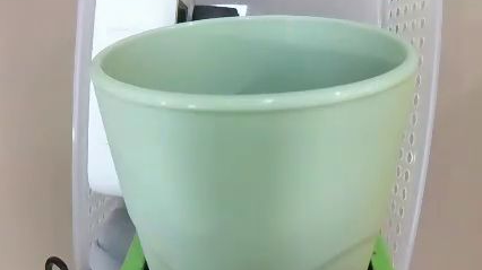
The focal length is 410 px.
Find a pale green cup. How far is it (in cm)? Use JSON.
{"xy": [254, 129], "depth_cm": 6.5}
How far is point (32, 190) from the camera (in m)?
0.33
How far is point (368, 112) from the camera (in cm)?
6.8
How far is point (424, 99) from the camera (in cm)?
23.6
